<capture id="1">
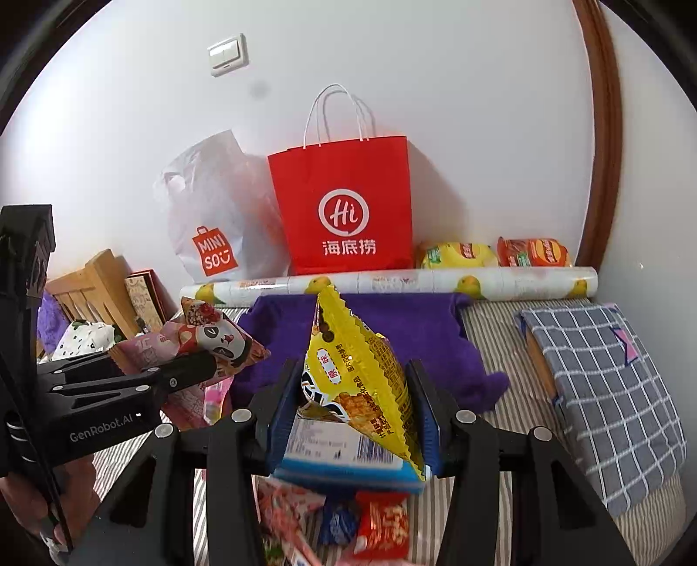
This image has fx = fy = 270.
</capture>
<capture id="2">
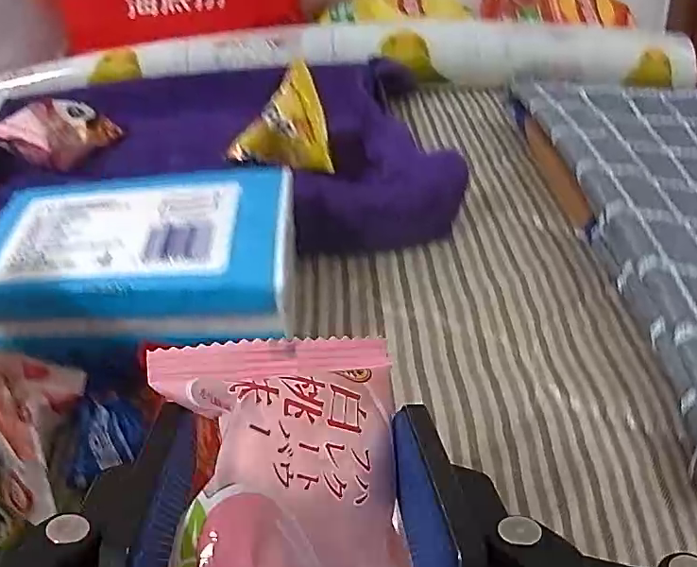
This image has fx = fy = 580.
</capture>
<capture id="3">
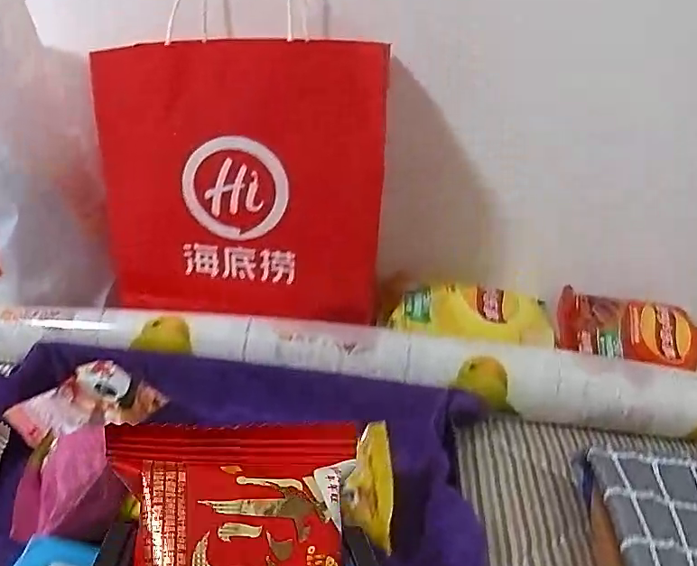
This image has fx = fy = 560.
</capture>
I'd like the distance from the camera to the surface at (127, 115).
40.0 centimetres

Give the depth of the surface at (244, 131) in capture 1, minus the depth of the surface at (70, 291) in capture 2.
21.9 centimetres

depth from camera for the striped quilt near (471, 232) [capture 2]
33.9 centimetres

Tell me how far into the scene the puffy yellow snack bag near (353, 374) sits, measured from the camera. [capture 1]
8.2 centimetres

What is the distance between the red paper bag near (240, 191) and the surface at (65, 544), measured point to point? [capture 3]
28.9 centimetres

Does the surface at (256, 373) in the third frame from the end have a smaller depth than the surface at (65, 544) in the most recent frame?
no

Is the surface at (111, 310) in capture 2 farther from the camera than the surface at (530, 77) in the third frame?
no

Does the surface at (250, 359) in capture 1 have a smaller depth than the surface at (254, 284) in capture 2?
yes

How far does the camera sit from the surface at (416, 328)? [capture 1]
39.3 centimetres

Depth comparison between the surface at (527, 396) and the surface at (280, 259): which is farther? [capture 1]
the surface at (280, 259)

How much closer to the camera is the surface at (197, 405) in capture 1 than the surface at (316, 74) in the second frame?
30.8 centimetres

